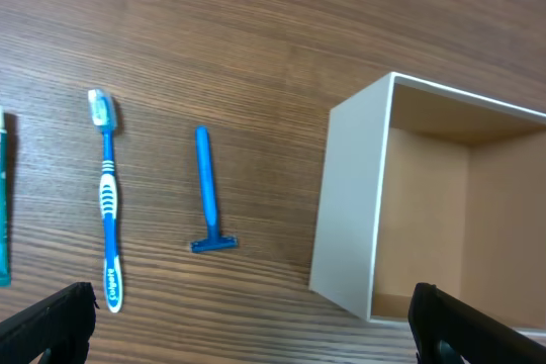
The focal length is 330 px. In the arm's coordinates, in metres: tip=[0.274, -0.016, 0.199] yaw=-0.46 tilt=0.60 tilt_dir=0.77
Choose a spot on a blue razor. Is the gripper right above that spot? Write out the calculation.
Blue razor: at (216, 242)
Where the gripper would land: (202, 243)
Offset right in the picture ≈ 0.014 m
Offset up in the picture ≈ 0.001 m
Picture right, in the arm's axes = (cos(yaw), sin(yaw)) = (cos(-0.46), sin(-0.46)) = (0.896, -0.444)
Picture up, in the arm's axes = (-sin(yaw), cos(yaw)) = (0.444, 0.896)
Move = offset right · picture right + offset up · picture up = 0.014 · (0.896, -0.444) + 0.001 · (0.444, 0.896) = (0.013, -0.005) m
New position = tip + move = (0.274, -0.016) + (0.013, -0.005) = (0.287, -0.021) m
Distance to move = √(0.013² + (-0.005)²) = 0.014 m
Lined up (within 0.02 m)? 0.014 < 0.02, so yes
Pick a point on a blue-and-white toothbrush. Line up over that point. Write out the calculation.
Blue-and-white toothbrush: at (99, 99)
Where the gripper would land: (202, 243)
Offset right in the picture ≈ -0.089 m
Offset up in the picture ≈ 0.121 m
Picture right, in the arm's axes = (cos(yaw), sin(yaw)) = (cos(-0.46), sin(-0.46)) = (0.896, -0.444)
Picture up, in the arm's axes = (-sin(yaw), cos(yaw)) = (0.444, 0.896)
Move = offset right · picture right + offset up · picture up = -0.089 · (0.896, -0.444) + 0.121 · (0.444, 0.896) = (-0.026, 0.148) m
New position = tip + move = (0.274, -0.016) + (-0.026, 0.148) = (0.248, 0.132) m
Distance to move = √((-0.026)² + 0.148²) = 0.150 m
Already lined up (within 0.02 m)? 0.150 ≥ 0.02, so no
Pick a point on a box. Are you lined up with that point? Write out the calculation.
Box: at (446, 200)
Where the gripper would land: (202, 243)
Offset right in the picture ≈ 0.274 m
Offset up in the picture ≈ 0.044 m
Picture right, in the arm's axes = (cos(yaw), sin(yaw)) = (cos(-0.46), sin(-0.46)) = (0.896, -0.444)
Picture up, in the arm's axes = (-sin(yaw), cos(yaw)) = (0.444, 0.896)
Move = offset right · picture right + offset up · picture up = 0.274 · (0.896, -0.444) + 0.044 · (0.444, 0.896) = (0.265, -0.082) m
New position = tip + move = (0.274, -0.016) + (0.265, -0.082) = (0.539, -0.098) m
Distance to move = √(0.265² + (-0.082)²) = 0.277 m
Lined up (within 0.02 m)? 0.277 ≥ 0.02, so no
